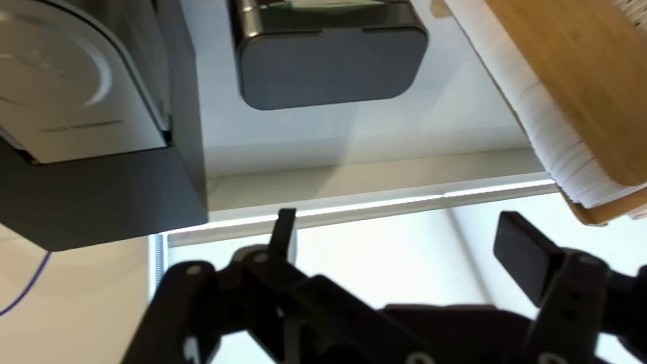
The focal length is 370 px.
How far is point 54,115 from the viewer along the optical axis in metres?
0.297

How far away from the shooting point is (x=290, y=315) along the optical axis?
0.093 meters

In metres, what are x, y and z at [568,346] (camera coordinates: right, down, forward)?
(0.048, 0.032, 0.073)

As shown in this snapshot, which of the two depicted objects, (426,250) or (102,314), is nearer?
(102,314)

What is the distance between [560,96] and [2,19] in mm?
494

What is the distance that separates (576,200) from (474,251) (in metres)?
0.768

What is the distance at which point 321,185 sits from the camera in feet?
3.434

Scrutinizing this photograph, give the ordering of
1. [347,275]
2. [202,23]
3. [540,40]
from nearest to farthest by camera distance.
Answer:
1. [540,40]
2. [202,23]
3. [347,275]

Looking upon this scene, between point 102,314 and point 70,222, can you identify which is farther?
point 102,314

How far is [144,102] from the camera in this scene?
1.014 ft

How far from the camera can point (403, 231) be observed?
113.9 centimetres

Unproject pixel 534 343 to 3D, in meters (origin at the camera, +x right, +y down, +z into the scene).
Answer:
(0.041, 0.032, 0.073)

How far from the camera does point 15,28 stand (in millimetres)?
236

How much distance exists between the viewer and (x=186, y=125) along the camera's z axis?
17.12 inches

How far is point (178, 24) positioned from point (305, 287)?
0.517m

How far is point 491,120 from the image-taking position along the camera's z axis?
3.482ft

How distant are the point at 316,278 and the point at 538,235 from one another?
0.086 metres

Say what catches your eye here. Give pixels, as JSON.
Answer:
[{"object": "window", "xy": [373, 252]}]
